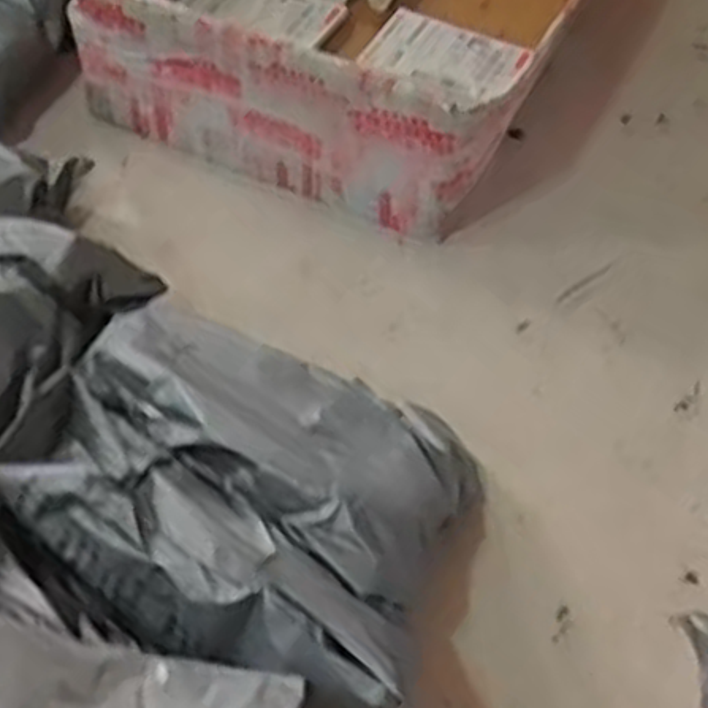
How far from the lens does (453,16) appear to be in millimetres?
982

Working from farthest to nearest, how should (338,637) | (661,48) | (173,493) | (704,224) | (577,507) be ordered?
(661,48)
(704,224)
(577,507)
(173,493)
(338,637)

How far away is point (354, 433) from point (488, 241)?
0.233m

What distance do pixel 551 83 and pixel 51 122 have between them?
419 millimetres

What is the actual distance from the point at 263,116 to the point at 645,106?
0.326 m

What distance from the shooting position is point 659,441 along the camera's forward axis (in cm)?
74.2

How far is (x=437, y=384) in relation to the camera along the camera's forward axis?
759mm

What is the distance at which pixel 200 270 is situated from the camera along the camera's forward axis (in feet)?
2.788

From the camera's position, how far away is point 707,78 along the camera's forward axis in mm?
931

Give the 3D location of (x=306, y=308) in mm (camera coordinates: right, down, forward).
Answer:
(-34, -34, 813)

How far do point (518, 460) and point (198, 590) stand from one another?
249mm

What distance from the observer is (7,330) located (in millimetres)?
700

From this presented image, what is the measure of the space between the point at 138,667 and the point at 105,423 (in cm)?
13.3

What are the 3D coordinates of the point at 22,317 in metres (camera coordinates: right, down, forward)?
(-0.204, -0.024, 0.705)

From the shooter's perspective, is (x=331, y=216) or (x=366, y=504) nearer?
(x=366, y=504)

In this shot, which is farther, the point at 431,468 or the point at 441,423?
the point at 441,423

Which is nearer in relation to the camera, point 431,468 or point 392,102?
point 431,468

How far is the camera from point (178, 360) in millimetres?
698

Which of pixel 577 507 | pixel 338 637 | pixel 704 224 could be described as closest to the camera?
pixel 338 637

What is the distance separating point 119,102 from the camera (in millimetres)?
898

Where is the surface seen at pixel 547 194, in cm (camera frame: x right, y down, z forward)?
(15.1, -12.5, 85.7)

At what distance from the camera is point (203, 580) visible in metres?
0.573

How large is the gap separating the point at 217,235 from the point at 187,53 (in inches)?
5.45
